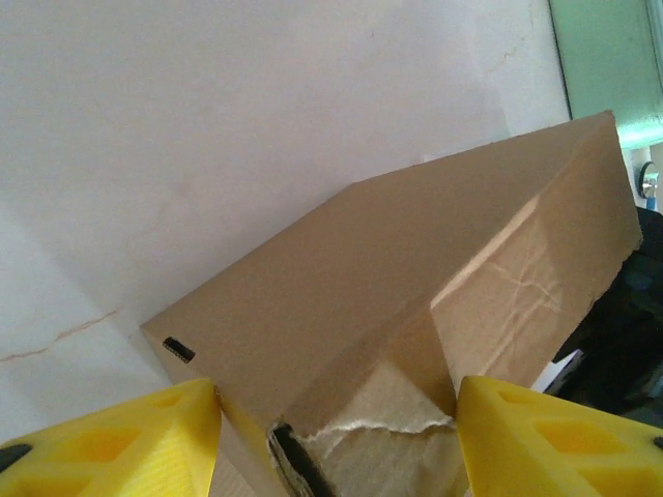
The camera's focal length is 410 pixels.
The estimated depth of the paper box at (x=414, y=280) from the camera is 10cm.
From the camera's viewpoint, the closer of the spot at pixel (x=363, y=232) and the spot at pixel (x=383, y=284) is the spot at pixel (x=383, y=284).
The depth of the spot at pixel (x=528, y=246) is 11cm.
